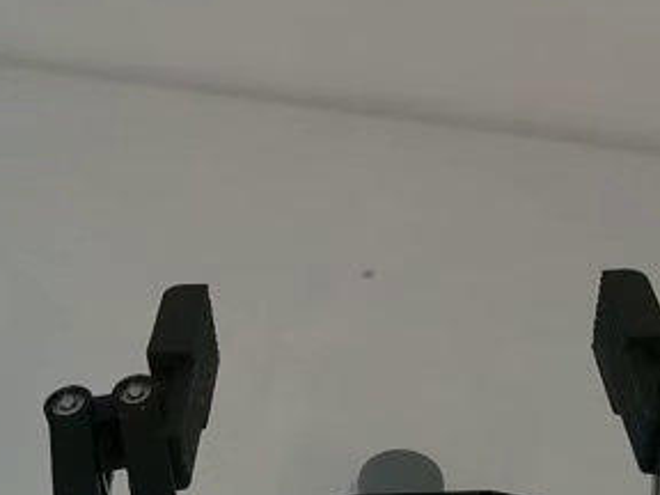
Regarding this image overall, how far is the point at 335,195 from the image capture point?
44.8cm

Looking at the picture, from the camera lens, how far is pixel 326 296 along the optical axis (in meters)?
0.387

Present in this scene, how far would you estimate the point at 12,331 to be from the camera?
0.375 metres

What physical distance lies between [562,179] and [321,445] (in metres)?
0.214

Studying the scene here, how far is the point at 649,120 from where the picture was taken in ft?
1.698

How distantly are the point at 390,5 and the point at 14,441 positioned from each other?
0.334m

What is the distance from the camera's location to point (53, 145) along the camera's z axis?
0.505 metres

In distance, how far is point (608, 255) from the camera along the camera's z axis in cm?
41.3

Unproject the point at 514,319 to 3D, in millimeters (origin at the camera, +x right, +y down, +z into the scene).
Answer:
(77, 30, 377)

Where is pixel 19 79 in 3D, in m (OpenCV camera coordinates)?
(-0.199, -0.108, 0.580)

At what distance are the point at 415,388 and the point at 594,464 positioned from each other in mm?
71

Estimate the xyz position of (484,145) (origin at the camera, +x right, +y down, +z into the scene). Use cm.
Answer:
(8.5, -5.6, 49.1)

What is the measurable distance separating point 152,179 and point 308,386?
0.169m

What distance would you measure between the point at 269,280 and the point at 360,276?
0.131 ft

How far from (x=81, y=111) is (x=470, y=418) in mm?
319

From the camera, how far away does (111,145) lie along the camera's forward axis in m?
0.500

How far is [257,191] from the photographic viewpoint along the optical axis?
1.484ft

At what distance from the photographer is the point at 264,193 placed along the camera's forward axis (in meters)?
0.450
